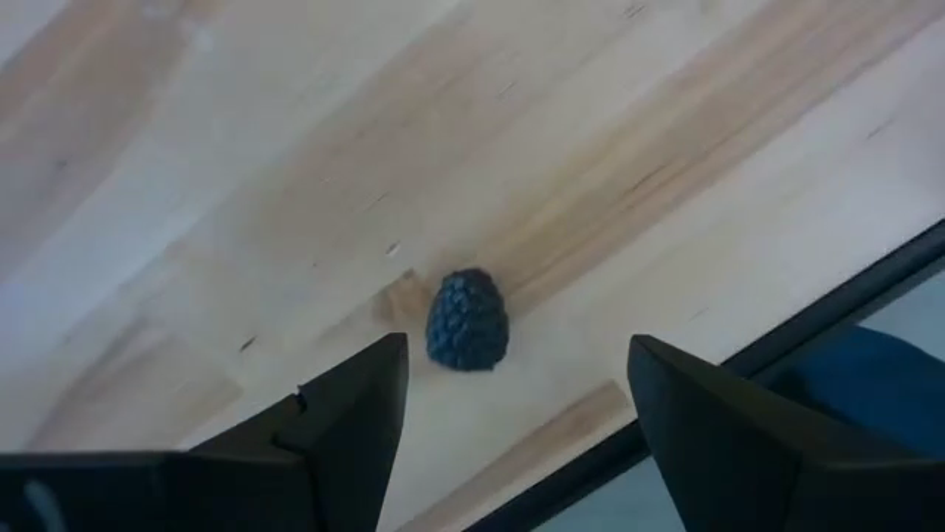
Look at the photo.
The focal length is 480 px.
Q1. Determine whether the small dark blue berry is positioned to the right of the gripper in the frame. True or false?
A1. false

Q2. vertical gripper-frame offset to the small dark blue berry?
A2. 2 millimetres up

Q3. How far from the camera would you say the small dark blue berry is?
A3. about 121 millimetres

